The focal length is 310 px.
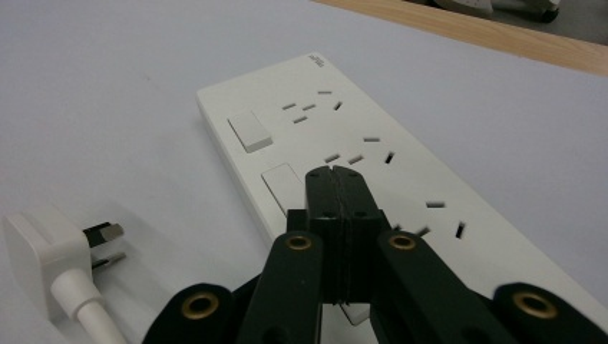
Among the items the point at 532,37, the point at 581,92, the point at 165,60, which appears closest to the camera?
the point at 581,92

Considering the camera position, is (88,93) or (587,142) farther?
(88,93)

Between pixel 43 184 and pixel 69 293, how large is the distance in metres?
0.097

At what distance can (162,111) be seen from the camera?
0.209 metres

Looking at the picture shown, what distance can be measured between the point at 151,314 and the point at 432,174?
5.25 inches

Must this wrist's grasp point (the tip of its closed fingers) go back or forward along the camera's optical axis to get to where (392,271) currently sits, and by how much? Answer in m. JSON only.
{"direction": "back", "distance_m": 0.051}

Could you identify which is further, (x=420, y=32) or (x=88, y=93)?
(x=420, y=32)

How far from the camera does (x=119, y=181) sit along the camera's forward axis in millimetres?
172

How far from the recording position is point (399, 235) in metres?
0.072

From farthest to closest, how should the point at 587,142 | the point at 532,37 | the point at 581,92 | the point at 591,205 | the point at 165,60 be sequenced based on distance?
the point at 532,37
the point at 165,60
the point at 581,92
the point at 587,142
the point at 591,205

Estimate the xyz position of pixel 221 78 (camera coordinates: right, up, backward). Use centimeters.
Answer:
(-6.1, 6.9, -23.0)

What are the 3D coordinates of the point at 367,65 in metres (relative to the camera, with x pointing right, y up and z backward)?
(0.049, 0.080, -0.235)

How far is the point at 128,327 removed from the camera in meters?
0.125

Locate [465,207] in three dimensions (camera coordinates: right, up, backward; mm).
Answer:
(66, -15, -127)

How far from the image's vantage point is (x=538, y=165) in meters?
0.170

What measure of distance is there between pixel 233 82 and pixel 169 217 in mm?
86

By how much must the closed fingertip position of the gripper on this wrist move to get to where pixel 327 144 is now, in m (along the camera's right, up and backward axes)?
(0.003, 0.020, -0.039)

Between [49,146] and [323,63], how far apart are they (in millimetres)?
177

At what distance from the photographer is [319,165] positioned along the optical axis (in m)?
0.143

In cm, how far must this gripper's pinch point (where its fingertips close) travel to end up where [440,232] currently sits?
4.8

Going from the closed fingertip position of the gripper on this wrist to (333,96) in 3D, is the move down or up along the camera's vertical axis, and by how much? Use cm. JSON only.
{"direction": "up", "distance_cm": 4.8}

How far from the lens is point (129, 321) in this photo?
12.6 cm

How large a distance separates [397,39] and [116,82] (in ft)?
0.733

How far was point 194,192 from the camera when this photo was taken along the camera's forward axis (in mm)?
166

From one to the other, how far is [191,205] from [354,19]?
0.224m

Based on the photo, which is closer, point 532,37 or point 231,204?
point 231,204

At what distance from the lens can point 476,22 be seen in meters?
0.312
